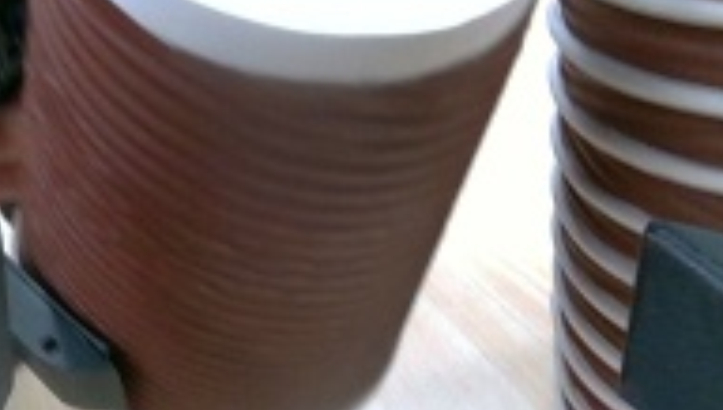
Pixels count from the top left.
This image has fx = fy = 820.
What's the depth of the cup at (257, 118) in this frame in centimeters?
~9.1 centimeters
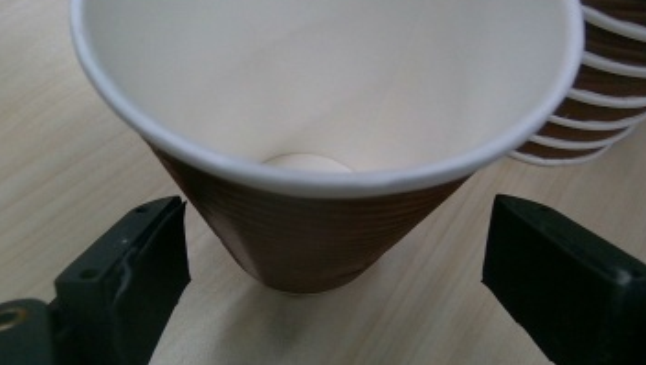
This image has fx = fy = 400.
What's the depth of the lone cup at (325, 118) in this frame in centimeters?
~15.6 centimeters
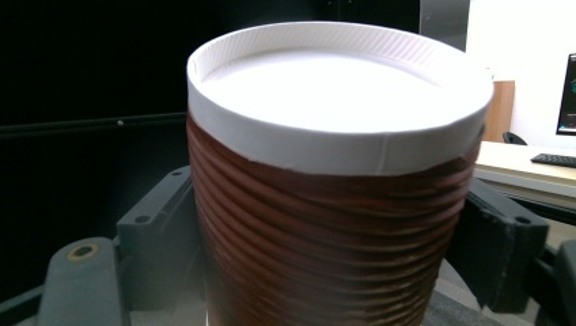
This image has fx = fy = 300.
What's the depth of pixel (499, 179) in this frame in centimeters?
~122.4 centimeters
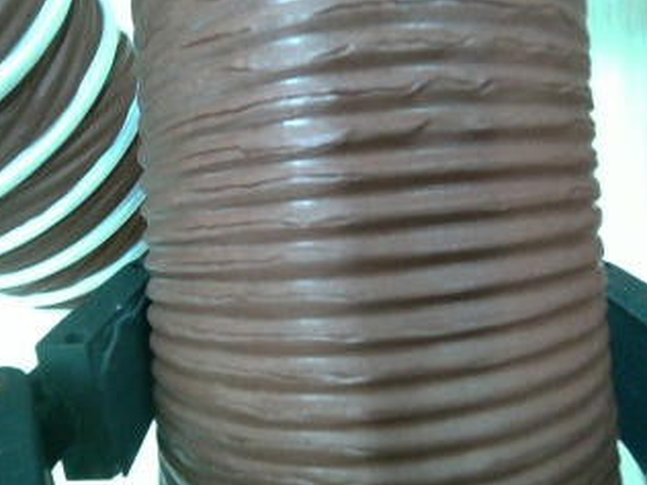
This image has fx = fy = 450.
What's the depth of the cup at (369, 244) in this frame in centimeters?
~5.3 centimeters
